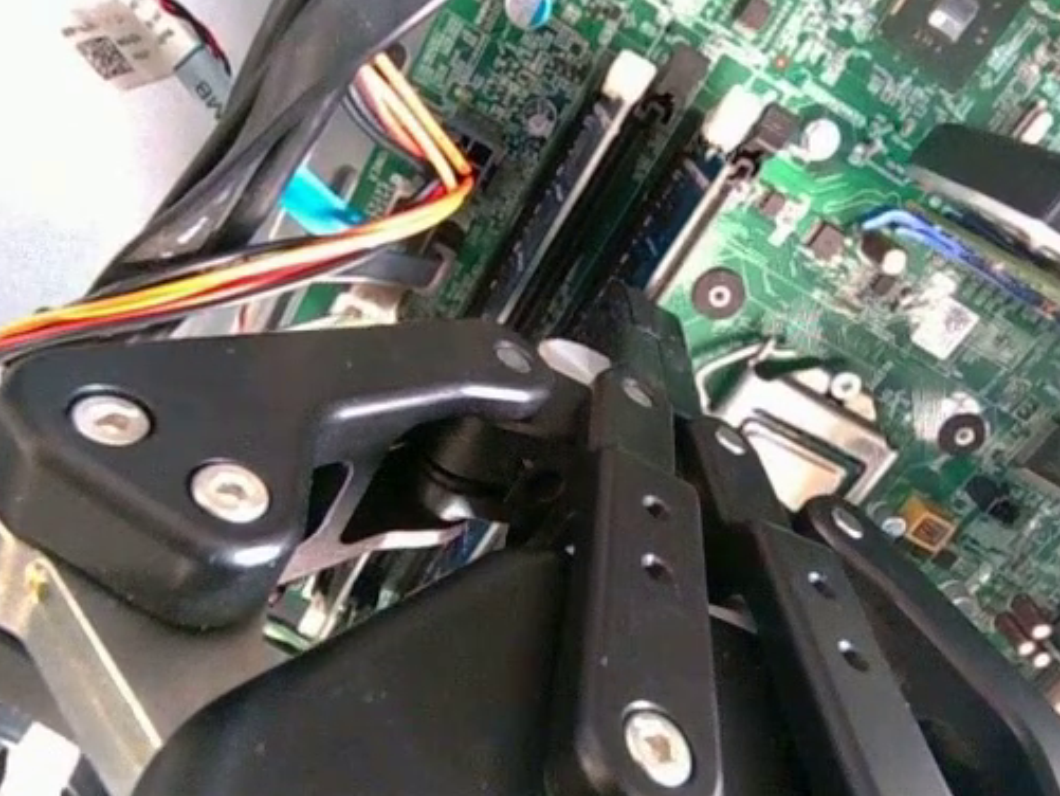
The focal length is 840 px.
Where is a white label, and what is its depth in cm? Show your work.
Pixel: (946, 324)
Edge pixels: (927, 350), (961, 302)
Size in the image = sqrt((961 - 927)^2 + (350 - 302)^2) = 59 px
Physical size ≈ 1.3 cm
Distance = focal length * physical size / size in the image = 840 * 1.3 / 59 = 18.5 cm
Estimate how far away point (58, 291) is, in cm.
19.4
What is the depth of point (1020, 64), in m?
0.169
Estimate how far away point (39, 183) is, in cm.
18.2
